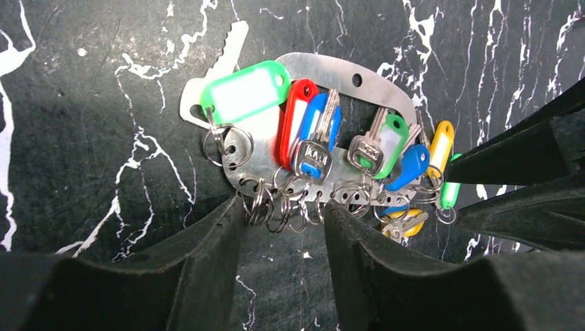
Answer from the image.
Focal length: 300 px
Prompt: Which one is farther, camera-wise: the green-tagged key near (x=450, y=191) or the green tag near (x=252, y=89)?
Response: The green-tagged key

Prompt: What's the actual width across the green tag near (x=252, y=89)? Answer in centimetres.
Response: ~2.1 cm

Prompt: How far is the green-tagged key near (x=450, y=191) to the green tag near (x=252, y=89)? Answer in centimetres.
Response: ~19.8 cm

